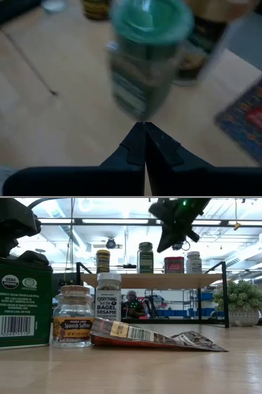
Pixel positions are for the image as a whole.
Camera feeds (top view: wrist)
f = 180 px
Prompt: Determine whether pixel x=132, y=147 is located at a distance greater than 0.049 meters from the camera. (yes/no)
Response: Yes

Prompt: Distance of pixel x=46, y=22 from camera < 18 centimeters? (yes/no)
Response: No

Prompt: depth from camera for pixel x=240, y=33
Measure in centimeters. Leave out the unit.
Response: 153

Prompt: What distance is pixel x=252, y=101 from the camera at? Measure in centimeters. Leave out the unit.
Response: 13

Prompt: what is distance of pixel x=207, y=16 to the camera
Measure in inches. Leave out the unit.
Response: 5

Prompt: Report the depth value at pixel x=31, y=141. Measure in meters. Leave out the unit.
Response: 0.31

